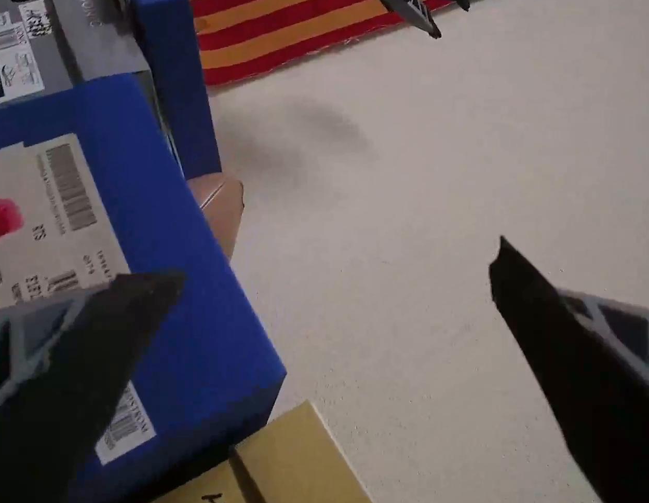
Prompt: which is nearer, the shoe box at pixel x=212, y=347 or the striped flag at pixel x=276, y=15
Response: the shoe box

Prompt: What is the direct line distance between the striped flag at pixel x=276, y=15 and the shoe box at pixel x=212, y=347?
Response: 0.816 m

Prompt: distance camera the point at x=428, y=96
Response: 0.779 m

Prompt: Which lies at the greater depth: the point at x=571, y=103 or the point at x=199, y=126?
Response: the point at x=571, y=103

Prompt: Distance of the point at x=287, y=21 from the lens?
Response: 0.850 m

